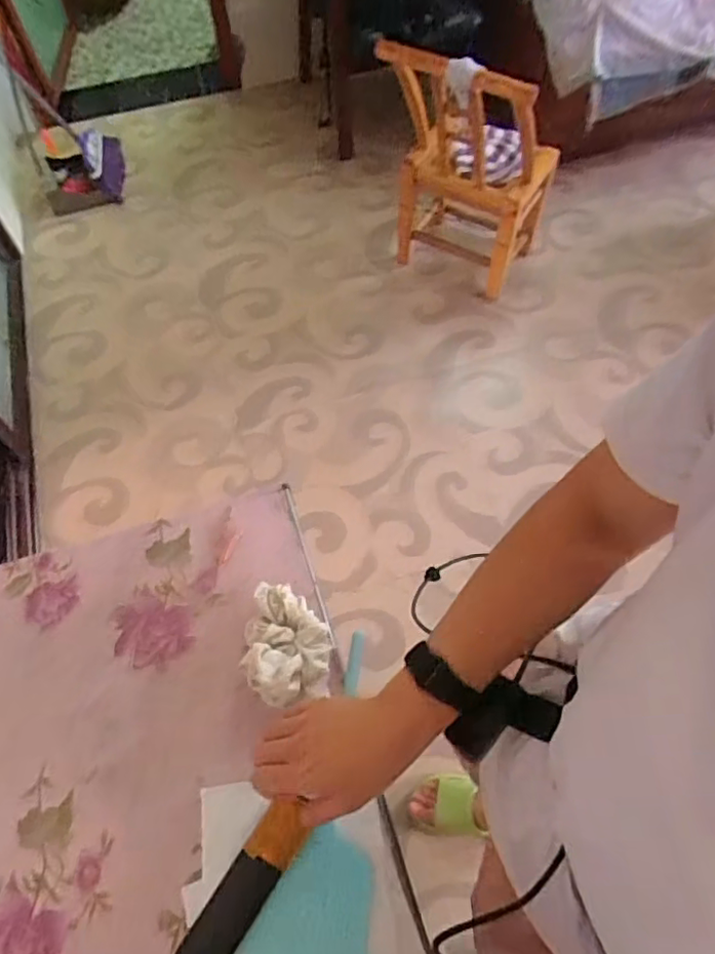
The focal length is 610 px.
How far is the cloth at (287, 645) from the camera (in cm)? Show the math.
Edge pixels: (285, 584), (285, 709)
Physical size: about 12.1 cm
Apparent size = 709 - 584 = 125 px
Distance = focal length * physical size / apparent size = 610 * 12.1 / 125 = 59.0 cm
